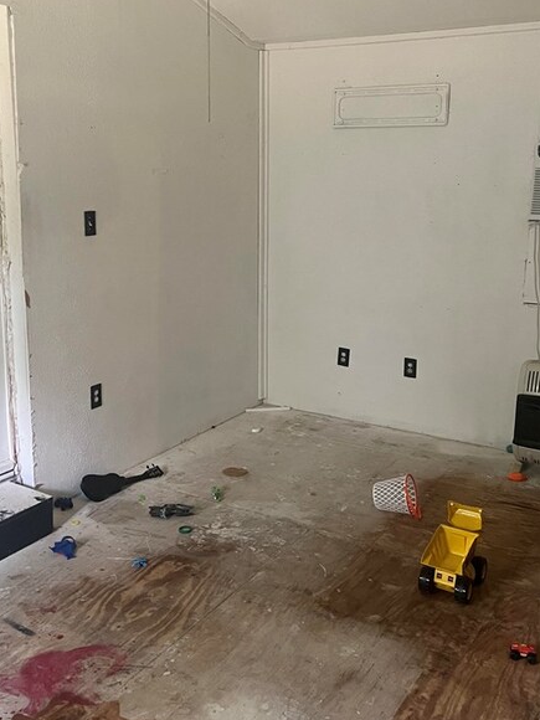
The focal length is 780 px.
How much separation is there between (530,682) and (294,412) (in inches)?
100

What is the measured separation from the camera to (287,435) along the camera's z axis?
4375 millimetres

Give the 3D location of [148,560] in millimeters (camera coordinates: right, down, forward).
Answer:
(-459, 751, 2968)

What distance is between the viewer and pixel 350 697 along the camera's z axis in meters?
2.28

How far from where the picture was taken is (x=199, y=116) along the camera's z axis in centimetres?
396

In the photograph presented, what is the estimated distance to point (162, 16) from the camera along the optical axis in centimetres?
360

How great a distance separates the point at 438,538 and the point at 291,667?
749mm

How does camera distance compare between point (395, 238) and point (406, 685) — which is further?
point (395, 238)

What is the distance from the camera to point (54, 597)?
8.90 ft

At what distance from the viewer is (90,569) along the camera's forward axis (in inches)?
114

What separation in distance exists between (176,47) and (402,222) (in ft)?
4.99

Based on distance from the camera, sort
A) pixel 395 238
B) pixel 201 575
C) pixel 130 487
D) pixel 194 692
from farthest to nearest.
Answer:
pixel 395 238 > pixel 130 487 > pixel 201 575 > pixel 194 692

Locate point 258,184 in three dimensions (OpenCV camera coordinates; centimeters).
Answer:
(-7, -104, 455)

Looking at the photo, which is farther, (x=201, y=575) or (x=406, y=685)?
(x=201, y=575)

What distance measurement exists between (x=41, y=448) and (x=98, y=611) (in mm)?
922

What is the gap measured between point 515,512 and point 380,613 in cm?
108

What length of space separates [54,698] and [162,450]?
1.91m

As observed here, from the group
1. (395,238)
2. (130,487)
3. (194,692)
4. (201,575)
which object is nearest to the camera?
(194,692)

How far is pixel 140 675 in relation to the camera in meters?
2.34

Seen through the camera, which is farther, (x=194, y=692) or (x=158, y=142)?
(x=158, y=142)

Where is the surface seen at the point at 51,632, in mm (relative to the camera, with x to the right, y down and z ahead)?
(-699, 867, 2523)

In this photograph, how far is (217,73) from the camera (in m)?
4.07

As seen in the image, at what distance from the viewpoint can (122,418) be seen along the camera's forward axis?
3758mm
